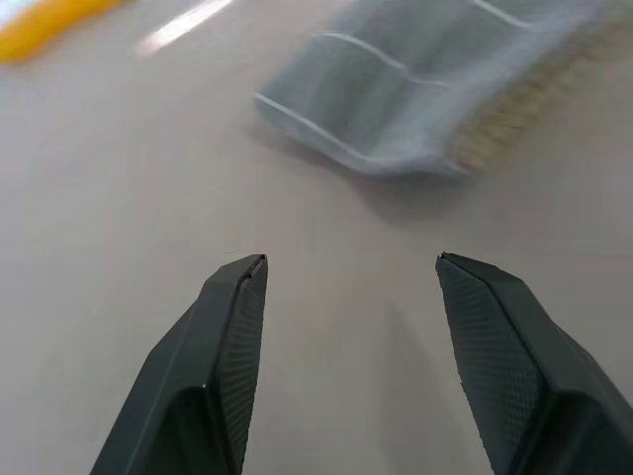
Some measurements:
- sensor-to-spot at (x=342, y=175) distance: 0.17m.
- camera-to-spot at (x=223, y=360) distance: 0.06m.
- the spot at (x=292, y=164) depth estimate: 0.18m.
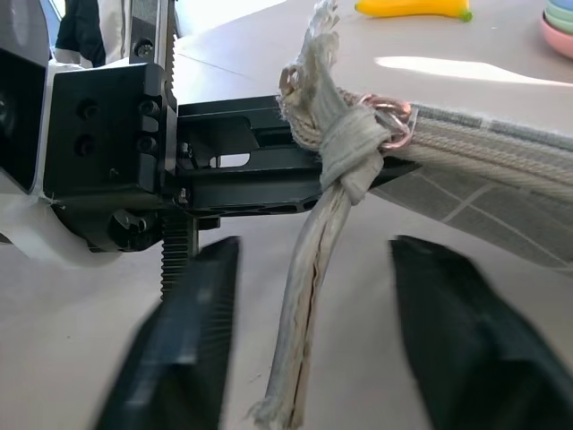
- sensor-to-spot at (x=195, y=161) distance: 0.12m.
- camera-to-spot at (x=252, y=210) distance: 0.11m.
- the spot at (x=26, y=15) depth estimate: 0.09m.
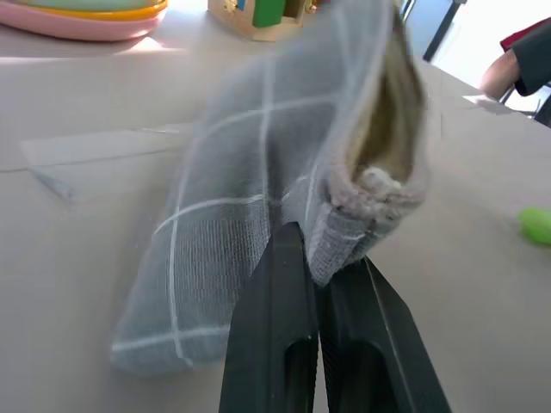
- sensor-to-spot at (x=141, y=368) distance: 0.11m.
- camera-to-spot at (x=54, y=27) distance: 0.27m.
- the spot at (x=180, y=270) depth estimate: 0.12m.
